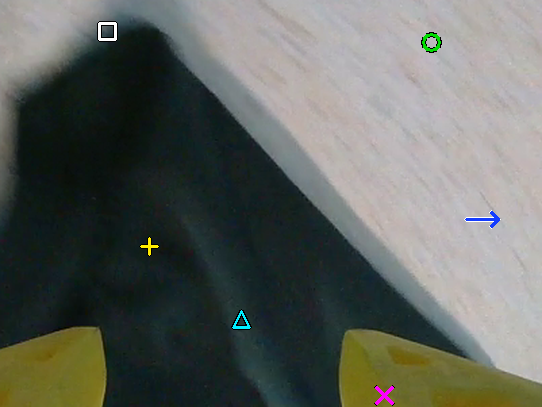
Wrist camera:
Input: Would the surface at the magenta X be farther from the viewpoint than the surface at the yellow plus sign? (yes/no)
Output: No.
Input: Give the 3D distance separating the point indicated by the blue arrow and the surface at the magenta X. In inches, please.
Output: It comes to 9.3 inches.
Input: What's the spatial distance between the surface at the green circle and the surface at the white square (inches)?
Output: approx 5.4 inches
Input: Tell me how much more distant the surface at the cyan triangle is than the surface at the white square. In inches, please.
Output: 2.5 inches, approximately.
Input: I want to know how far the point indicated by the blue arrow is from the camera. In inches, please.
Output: Estimated at 11.3 inches.
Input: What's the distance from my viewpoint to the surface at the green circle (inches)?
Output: 8.8 inches or so.
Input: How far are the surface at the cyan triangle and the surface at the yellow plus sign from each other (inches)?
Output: Best guess: 2.1 inches.
